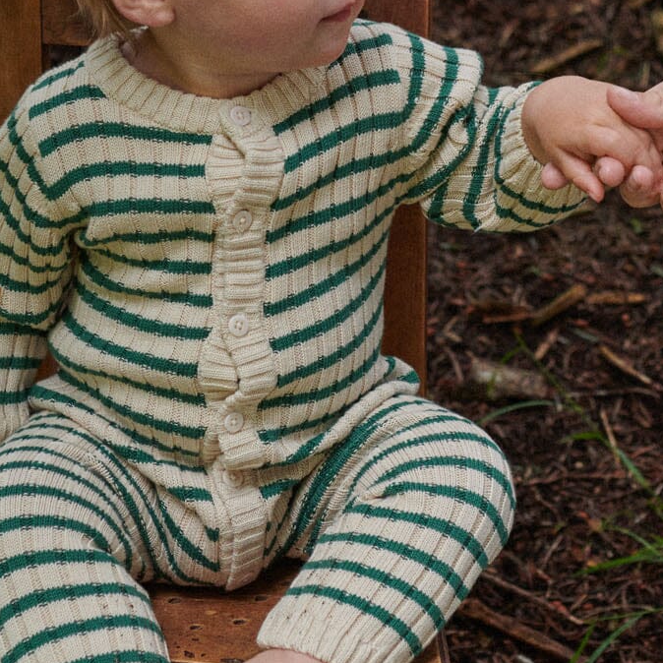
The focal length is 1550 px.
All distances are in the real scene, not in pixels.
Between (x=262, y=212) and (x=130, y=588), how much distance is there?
18.8 inches

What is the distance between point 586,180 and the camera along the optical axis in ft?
5.99

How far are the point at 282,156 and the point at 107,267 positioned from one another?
0.28 metres

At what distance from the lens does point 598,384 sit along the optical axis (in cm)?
314

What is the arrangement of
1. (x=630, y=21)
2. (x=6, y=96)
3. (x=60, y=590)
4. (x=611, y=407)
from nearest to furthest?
(x=60, y=590) < (x=6, y=96) < (x=611, y=407) < (x=630, y=21)

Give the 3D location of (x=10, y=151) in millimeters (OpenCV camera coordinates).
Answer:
(-413, -231, 1967)

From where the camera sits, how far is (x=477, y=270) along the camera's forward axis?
3.36 m

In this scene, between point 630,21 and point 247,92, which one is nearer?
point 247,92

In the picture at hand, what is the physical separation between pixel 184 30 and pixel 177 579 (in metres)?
0.69

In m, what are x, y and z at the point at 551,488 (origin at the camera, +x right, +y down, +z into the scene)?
(0.41, 0.30, 2.98)

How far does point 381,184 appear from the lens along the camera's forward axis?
80.0 inches

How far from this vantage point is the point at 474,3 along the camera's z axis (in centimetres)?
375

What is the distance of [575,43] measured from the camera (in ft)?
12.0

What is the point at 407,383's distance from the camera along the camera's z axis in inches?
84.3

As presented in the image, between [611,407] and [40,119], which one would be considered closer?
[40,119]

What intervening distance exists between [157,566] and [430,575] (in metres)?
0.37

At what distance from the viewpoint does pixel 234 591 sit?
6.45 ft

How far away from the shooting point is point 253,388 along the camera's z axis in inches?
75.4

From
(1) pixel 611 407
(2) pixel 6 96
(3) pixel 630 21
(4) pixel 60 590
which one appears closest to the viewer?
(4) pixel 60 590

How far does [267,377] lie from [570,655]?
1019 millimetres

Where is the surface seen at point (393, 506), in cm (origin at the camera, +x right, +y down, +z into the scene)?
(7, 21, 186)

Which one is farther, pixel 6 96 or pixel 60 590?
pixel 6 96

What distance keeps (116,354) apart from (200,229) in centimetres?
20
